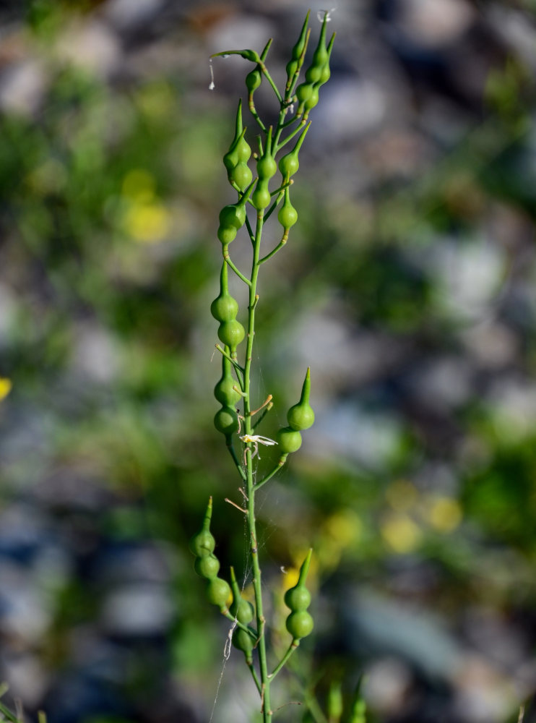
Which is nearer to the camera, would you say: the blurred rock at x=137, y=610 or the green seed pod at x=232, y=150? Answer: green seed pod
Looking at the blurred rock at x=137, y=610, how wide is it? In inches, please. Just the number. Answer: 2.1
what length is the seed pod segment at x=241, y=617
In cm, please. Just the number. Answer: 3.2
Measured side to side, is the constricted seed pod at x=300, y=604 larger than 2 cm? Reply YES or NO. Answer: NO
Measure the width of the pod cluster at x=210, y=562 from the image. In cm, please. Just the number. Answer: 0.8
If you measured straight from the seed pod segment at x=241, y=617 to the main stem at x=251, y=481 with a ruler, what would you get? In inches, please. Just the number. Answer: 1.9
